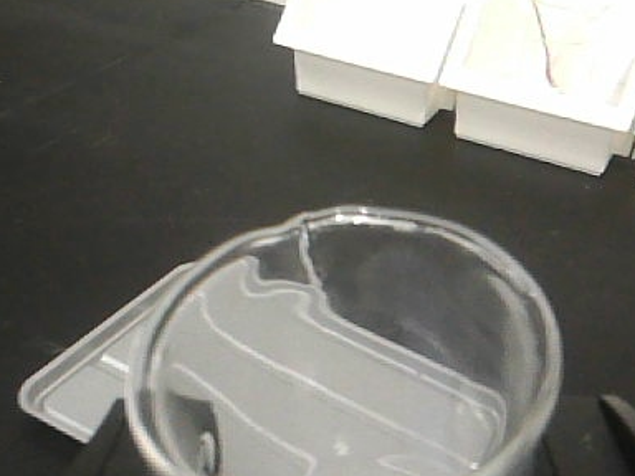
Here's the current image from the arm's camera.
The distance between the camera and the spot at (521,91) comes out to 63 cm.
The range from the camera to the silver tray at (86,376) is 44 cm.
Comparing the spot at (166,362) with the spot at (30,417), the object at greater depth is the spot at (30,417).
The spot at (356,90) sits 72 cm from the camera.
